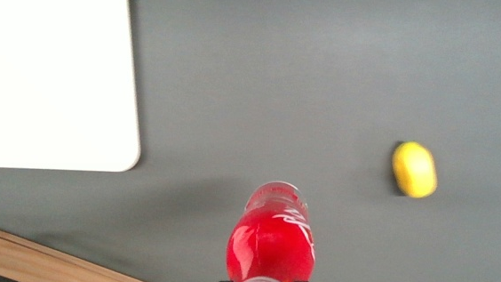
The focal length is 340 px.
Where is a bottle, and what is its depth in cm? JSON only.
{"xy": [271, 245], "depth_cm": 16.5}
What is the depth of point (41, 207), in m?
0.500
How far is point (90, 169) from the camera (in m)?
0.484
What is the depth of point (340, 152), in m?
0.505
